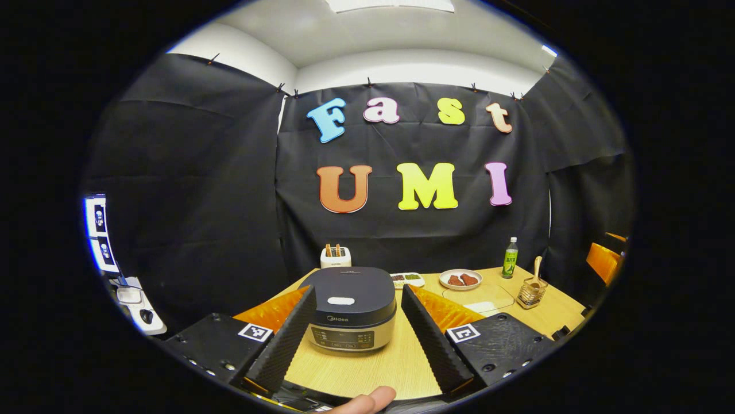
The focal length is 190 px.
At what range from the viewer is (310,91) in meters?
1.050

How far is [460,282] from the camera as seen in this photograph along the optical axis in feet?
2.084

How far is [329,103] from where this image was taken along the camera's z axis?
102.6 cm

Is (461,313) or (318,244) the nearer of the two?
(461,313)

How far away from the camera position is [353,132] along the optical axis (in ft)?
3.318

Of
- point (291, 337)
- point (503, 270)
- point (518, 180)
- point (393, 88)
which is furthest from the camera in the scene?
point (393, 88)

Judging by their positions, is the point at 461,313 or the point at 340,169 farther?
the point at 340,169

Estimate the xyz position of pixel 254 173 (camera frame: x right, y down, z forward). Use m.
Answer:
(-0.616, -0.228, 0.869)

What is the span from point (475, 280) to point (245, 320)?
0.808 meters

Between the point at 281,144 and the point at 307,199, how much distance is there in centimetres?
46.0

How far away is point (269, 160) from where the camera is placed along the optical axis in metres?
0.953

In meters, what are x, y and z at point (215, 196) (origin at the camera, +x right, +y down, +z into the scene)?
(-0.719, -0.068, 0.657)

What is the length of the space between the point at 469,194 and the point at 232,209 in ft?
4.181

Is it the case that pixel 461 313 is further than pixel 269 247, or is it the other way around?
pixel 269 247

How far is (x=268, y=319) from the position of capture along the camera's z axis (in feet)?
0.259

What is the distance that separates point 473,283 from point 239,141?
1.358 metres

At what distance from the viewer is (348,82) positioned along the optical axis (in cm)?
110.3

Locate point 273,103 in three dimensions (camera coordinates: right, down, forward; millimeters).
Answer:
(-612, -798, 916)

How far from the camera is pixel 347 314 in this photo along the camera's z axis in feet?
0.871

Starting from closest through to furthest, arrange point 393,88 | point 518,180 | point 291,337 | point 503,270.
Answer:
1. point 291,337
2. point 503,270
3. point 518,180
4. point 393,88

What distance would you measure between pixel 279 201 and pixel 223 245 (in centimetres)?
45.4

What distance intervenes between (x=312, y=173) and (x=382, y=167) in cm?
40.0

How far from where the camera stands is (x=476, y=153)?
0.898 m
